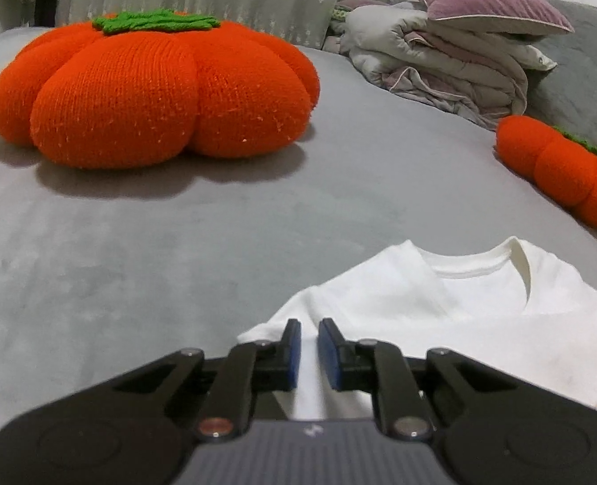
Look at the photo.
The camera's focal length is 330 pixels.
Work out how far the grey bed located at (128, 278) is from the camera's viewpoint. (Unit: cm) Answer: Roughly 16.4 cm from the viewpoint.
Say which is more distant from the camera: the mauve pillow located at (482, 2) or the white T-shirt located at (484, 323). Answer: Farther: the mauve pillow
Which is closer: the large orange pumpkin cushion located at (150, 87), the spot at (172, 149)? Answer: Pretty sure it's the large orange pumpkin cushion located at (150, 87).
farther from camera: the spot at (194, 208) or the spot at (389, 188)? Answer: the spot at (389, 188)
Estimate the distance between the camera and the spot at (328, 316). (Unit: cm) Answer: About 16.6 cm.
